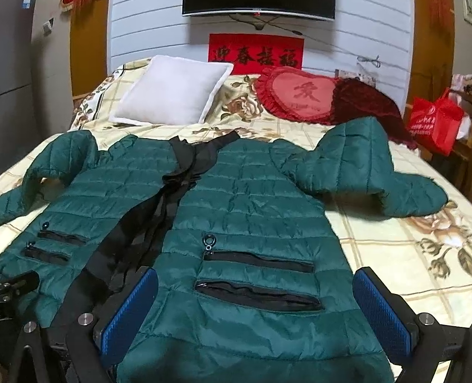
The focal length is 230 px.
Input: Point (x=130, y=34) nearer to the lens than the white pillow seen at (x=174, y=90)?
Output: No
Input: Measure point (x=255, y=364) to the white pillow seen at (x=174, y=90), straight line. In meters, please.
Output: 0.893 meters
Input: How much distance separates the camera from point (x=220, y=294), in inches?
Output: 7.1 inches
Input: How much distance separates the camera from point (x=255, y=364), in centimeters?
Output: 12.5 centimeters
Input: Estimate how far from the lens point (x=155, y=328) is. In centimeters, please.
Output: 14.6 centimeters
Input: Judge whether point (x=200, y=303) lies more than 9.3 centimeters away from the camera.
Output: Yes
